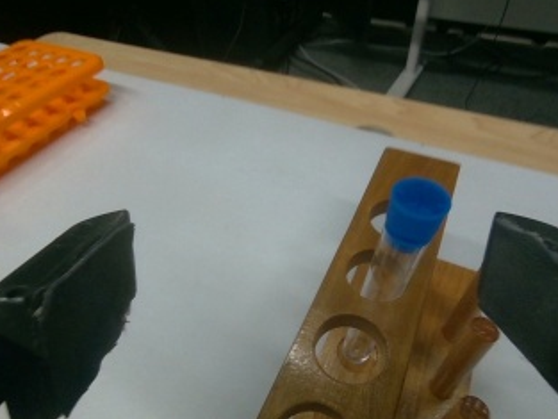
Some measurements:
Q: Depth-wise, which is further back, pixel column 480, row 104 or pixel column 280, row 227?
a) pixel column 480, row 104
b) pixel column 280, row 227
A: a) pixel column 480, row 104
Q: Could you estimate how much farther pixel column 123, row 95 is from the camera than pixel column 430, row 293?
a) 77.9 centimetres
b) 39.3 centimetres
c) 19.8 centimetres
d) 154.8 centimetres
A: c) 19.8 centimetres
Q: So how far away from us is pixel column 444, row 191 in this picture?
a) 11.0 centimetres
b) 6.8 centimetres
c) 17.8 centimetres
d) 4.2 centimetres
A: a) 11.0 centimetres
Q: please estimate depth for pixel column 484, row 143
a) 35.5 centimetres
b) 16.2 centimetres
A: a) 35.5 centimetres
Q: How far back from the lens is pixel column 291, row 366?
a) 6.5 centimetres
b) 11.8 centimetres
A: b) 11.8 centimetres
